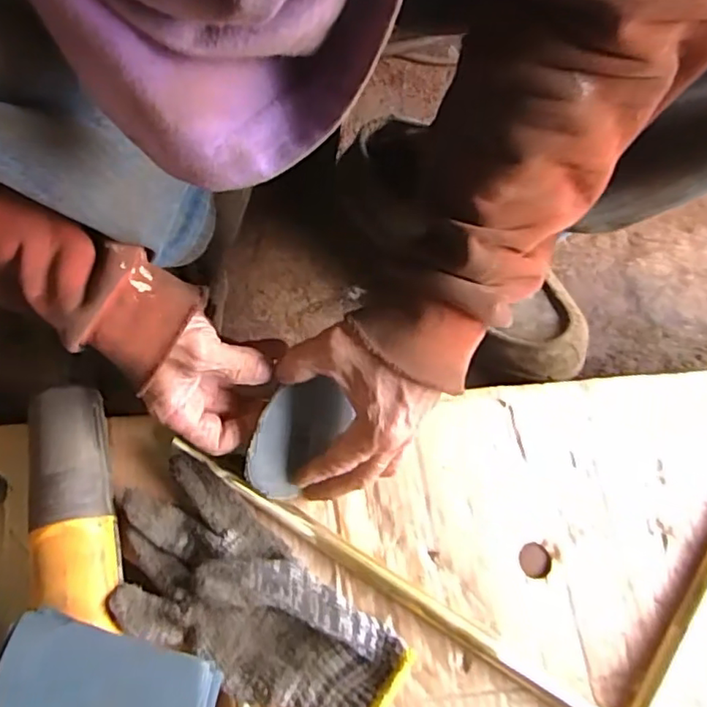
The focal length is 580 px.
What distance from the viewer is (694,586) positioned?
1.557 ft

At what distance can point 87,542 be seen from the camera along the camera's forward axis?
0.370 meters

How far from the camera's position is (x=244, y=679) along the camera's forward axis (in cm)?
38.4

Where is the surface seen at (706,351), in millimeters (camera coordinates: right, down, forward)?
(322, -6, 599)

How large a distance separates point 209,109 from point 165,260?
0.685 feet

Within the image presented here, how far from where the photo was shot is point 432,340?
0.351 m

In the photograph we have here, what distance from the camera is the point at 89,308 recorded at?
324 millimetres

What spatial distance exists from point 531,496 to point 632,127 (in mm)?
279

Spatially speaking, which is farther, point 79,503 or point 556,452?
point 556,452

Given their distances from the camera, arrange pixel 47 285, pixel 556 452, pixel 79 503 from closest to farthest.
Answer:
1. pixel 47 285
2. pixel 79 503
3. pixel 556 452

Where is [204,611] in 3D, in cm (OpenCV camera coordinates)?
(-10.4, 17.3, 39.0)

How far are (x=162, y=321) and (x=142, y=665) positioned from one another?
0.198 meters

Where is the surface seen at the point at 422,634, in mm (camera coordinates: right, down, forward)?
(44, 198, 438)

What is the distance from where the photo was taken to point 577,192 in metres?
0.340

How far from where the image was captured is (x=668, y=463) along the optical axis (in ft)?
1.681

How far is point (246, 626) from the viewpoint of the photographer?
40.1 centimetres

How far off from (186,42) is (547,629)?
1.470ft

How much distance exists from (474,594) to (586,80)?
34.7 cm

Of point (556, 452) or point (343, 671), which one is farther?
point (556, 452)

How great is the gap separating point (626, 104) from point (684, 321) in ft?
1.225

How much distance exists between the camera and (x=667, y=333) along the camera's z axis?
60.5 centimetres

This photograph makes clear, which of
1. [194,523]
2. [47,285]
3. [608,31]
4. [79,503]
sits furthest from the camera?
[194,523]

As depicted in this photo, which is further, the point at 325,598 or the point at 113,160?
the point at 325,598
